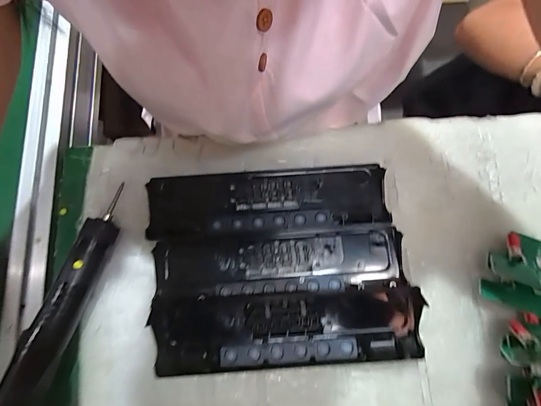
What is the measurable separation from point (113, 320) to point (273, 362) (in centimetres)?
16.3

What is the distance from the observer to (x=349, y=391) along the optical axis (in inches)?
12.07

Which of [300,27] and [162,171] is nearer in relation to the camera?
[300,27]

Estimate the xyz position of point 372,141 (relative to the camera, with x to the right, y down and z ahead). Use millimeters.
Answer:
(115, -69, 364)

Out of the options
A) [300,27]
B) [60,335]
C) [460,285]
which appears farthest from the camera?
[460,285]

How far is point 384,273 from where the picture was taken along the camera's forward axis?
324mm

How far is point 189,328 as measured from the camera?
1.005 ft

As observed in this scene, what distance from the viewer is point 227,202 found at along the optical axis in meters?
0.344

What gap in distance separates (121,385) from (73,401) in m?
0.050

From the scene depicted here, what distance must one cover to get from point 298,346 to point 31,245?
30.2 centimetres

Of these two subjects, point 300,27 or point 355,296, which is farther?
point 355,296

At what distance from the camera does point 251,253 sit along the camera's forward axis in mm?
332

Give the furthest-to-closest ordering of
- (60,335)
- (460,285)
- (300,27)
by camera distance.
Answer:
1. (460,285)
2. (60,335)
3. (300,27)

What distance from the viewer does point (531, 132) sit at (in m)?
0.370

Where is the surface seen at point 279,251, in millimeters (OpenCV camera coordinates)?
(9, 50, 333)

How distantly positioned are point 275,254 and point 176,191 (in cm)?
12.5

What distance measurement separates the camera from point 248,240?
33.5 centimetres

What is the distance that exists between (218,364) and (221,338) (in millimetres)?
23

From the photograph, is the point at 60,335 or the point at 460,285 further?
the point at 460,285

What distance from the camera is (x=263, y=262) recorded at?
0.330m

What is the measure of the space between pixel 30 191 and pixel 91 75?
0.636ft

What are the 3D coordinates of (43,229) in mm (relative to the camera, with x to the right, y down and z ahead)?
(-248, 29, 347)

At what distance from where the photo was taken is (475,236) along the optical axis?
1.127 feet
